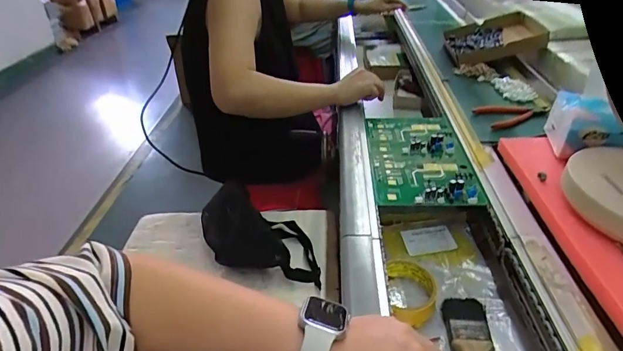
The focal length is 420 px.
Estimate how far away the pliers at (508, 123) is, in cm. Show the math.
Edge pixels: (472, 110), (548, 110)
Physical size across the line of sight: about 14.6 cm
Size in pixels = 548 - 472 = 76 px
Distance from the camera = focal length * physical size / size in pixels = 420 * 14.6 / 76 = 80.7 cm
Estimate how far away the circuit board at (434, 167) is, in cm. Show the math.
Edge pixels: (365, 119), (486, 204)
Physical size across the line of sight: about 25.4 cm
Size in pixels = sqrt((486 - 365)^2 + (204 - 119)^2) = 148 px
Distance from the camera = focal length * physical size / size in pixels = 420 * 25.4 / 148 = 72.1 cm
